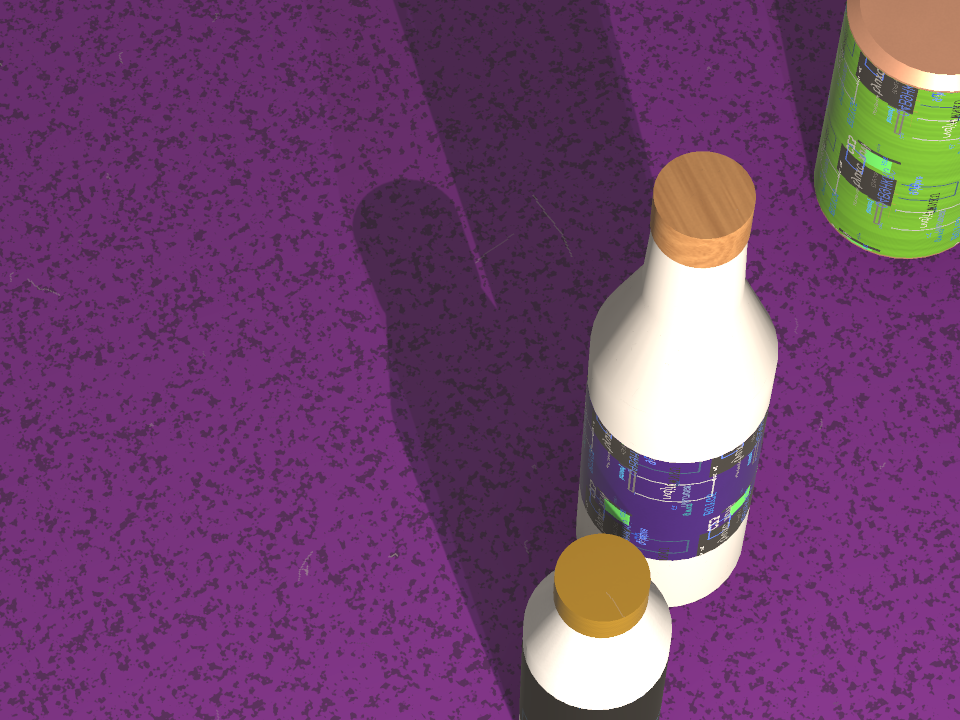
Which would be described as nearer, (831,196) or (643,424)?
(643,424)

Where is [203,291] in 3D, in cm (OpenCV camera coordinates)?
(-10.3, -2.6, 115.2)

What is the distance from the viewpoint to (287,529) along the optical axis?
43.53 inches

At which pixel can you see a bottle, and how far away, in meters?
(681, 385), 0.958 meters

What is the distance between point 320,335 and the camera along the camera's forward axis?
45.00 inches

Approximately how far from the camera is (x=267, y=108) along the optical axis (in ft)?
3.904

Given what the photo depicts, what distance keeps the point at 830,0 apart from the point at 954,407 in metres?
0.184

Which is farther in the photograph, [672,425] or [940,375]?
[940,375]

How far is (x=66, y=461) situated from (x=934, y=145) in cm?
33.0

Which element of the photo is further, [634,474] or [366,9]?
[366,9]

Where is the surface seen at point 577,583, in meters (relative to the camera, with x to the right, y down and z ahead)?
(0.030, 0.069, 0.959)

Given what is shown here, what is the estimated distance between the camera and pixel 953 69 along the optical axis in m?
1.054

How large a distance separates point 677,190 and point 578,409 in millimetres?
237

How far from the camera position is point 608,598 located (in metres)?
0.957

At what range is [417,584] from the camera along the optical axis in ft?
3.595

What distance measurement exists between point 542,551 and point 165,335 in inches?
6.45

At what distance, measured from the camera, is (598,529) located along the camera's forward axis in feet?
3.486

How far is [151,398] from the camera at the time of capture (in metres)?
1.130
